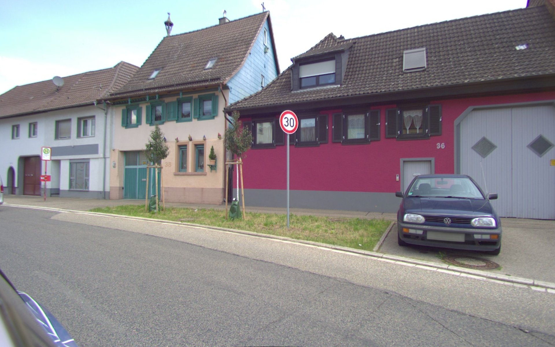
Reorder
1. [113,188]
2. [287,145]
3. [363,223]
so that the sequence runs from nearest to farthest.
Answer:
[363,223]
[287,145]
[113,188]

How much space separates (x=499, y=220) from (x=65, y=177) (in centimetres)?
2351

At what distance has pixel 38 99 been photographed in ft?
76.7

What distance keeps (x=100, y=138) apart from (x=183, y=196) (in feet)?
25.2

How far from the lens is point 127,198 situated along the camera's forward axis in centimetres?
1777

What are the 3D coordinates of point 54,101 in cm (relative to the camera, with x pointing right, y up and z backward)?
(-1630, 514, -2150)

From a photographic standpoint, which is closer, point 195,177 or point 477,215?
point 477,215

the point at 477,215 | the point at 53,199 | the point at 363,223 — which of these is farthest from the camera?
the point at 53,199

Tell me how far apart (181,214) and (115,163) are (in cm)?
949

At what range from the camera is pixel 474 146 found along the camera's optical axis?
10.0 m

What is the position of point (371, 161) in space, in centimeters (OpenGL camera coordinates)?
(385, 43, -1127)

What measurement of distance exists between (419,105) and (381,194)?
3469 mm

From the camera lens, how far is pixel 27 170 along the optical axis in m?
22.3

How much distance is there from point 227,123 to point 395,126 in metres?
7.87

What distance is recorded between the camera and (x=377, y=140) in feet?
36.9

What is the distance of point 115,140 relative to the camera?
58.8 ft

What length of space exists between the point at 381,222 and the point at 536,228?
3796 millimetres

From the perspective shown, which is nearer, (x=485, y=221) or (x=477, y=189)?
(x=485, y=221)

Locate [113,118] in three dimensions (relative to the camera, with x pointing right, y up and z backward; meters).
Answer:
(-10.04, 3.27, -18.10)

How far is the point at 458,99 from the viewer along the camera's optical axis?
10.1m

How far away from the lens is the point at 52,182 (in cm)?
2060

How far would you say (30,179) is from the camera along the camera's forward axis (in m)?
22.1

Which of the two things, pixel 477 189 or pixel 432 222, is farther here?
pixel 477 189
